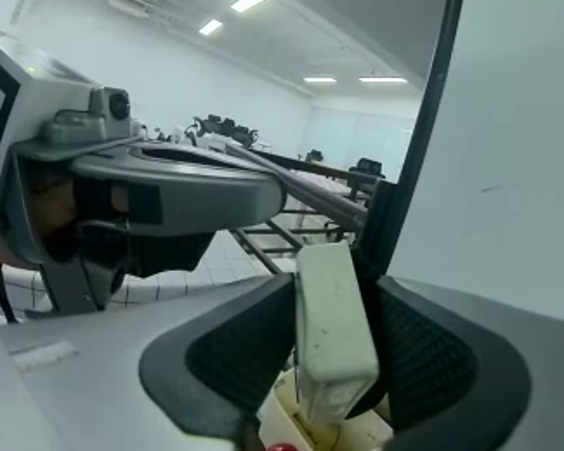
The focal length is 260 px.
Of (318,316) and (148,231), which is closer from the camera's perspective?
(318,316)

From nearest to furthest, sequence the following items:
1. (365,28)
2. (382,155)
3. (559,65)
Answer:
(559,65), (365,28), (382,155)

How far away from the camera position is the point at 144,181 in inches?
4.72

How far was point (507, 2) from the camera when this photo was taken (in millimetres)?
117

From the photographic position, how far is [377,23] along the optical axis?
5.255ft

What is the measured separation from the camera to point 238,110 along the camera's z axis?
5463 millimetres

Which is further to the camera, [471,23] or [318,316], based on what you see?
[471,23]

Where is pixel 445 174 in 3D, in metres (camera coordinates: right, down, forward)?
(0.138, -0.038, 0.192)

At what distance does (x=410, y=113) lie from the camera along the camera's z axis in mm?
3961

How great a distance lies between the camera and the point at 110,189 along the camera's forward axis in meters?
0.12

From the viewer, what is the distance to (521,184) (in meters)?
0.14

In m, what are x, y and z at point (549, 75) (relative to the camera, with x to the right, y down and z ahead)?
(0.193, -0.099, 0.106)

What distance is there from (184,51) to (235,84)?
1.29 m

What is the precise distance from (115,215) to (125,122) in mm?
74

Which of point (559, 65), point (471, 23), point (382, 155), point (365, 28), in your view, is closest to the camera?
point (559, 65)

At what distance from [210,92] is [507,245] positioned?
19.699 feet

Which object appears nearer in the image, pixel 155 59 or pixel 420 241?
pixel 420 241

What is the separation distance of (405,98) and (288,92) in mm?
2764

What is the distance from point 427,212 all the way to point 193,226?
0.19 metres

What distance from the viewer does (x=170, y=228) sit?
13.2 centimetres

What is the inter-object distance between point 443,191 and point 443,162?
0.087ft

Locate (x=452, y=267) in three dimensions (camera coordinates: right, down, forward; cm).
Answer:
(13.5, 4.2, 19.0)

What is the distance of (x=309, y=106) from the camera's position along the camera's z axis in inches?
229.07
